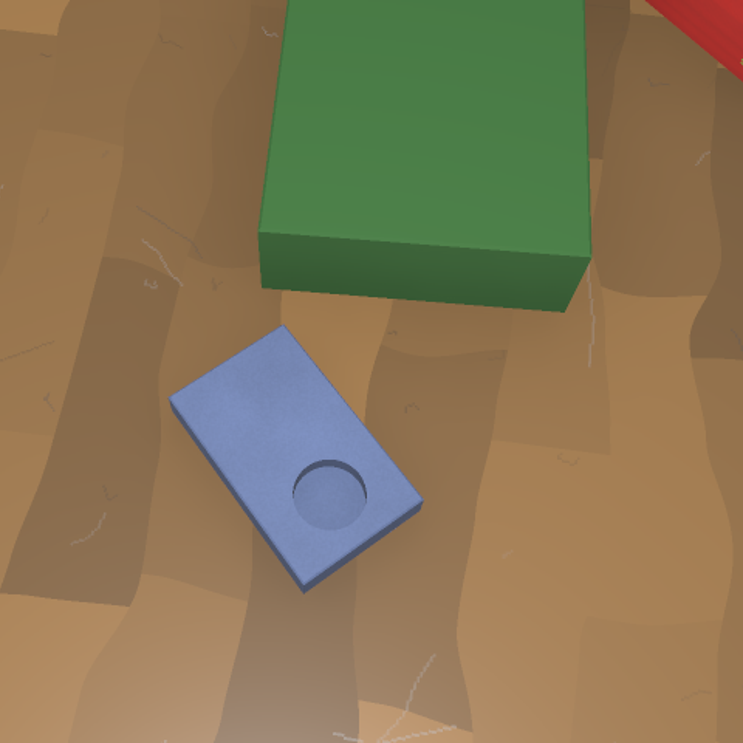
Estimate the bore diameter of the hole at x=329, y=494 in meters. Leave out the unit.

0.019

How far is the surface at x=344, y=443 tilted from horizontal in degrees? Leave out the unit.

0

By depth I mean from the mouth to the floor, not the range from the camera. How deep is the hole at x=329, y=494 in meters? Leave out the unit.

0.006

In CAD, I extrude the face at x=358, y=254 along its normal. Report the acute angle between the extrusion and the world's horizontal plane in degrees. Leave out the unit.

0

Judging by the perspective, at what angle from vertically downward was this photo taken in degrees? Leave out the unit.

25

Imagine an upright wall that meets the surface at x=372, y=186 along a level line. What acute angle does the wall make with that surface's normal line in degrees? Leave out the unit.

0

